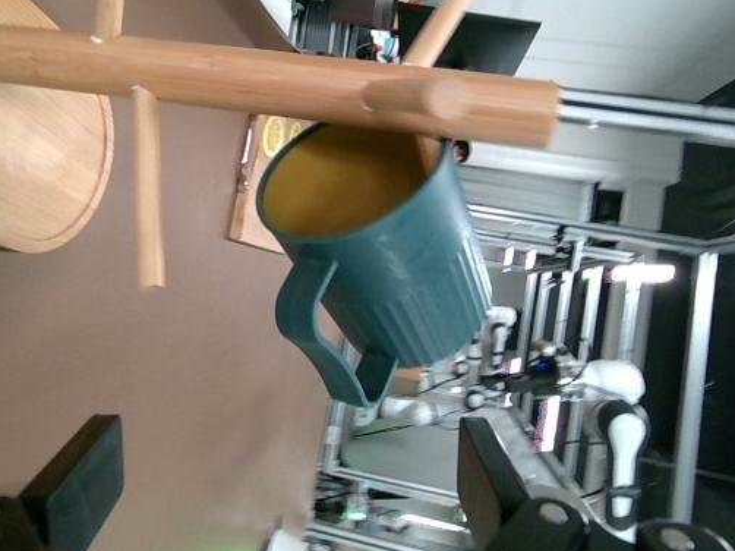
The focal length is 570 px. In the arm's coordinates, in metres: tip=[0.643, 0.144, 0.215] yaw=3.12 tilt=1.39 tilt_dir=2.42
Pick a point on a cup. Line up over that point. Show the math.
Cup: pixel (375, 235)
Where the gripper would land: left of the image
Gap right in the image ~ 0.066 m
Gap up in the image ~ 0.016 m
Image right, in the arm's axes = (cos(yaw), sin(yaw)) = (cos(3.12), sin(3.12)) = (-1.000, 0.022)
Image up, in the arm's axes = (-sin(yaw), cos(yaw)) = (-0.022, -1.000)
Move = gap right * image right + gap up * image up = 0.066 * (-1.000, 0.022) + 0.016 * (-0.022, -1.000) = (-0.066, -0.015) m
Goal = tip + move = (0.643, 0.144) + (-0.066, -0.015) = (0.577, 0.129) m
Length of the move = sqrt((-0.066)**2 + (-0.015)**2) = 0.068 m
Lined up before the move (within 0.02 m)? 0.068 >= 0.02, so no
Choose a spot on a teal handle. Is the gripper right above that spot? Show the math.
Teal handle: pixel (362, 386)
Where the gripper would land: left of the image
Gap right in the image ~ 0.049 m
Gap up in the image ~ -0.059 m
Image right, in the arm's axes = (cos(yaw), sin(yaw)) = (cos(3.12), sin(3.12)) = (-1.000, 0.022)
Image up, in the arm's axes = (-sin(yaw), cos(yaw)) = (-0.022, -1.000)
Move = gap right * image right + gap up * image up = 0.049 * (-1.000, 0.022) + (-0.059) * (-0.022, -1.000) = (-0.048, 0.060) m
Goal = tip + move = (0.643, 0.144) + (-0.048, 0.060) = (0.595, 0.204) m
Length of the move = sqrt((-0.048)**2 + 0.060**2) = 0.077 m
Lined up (within 0.02 m)? 0.077 >= 0.02, so no
